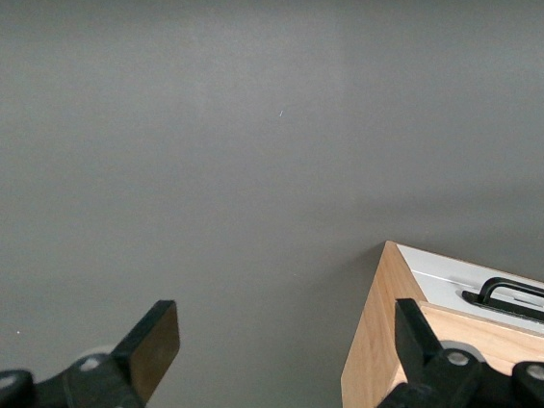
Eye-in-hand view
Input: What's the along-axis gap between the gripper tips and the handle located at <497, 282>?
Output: 256 millimetres
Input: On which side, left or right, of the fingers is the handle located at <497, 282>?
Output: right
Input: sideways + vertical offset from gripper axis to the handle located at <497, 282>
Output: right by 223 millimetres, down by 74 millimetres
